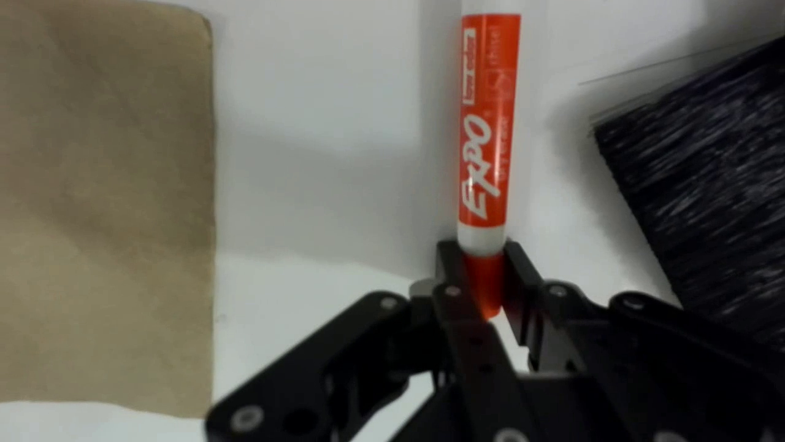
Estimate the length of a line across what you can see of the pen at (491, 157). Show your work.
Actual size: about 1.6 cm
Opposite edges: (459, 156), (511, 159)
Apparent size = sqrt((511 - 459)^2 + (159 - 156)^2) = 52 px
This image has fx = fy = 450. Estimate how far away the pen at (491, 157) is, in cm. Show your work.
Depth = focal length * actual size / apparent size = 450 * 1.6 / 52 = 13.8 cm
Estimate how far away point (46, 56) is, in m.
0.146
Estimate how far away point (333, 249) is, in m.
0.172
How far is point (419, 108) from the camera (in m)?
0.152
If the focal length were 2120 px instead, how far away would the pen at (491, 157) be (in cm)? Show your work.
Depth = focal length * actual size / apparent size = 2120 * 1.6 / 52 = 65.2 cm
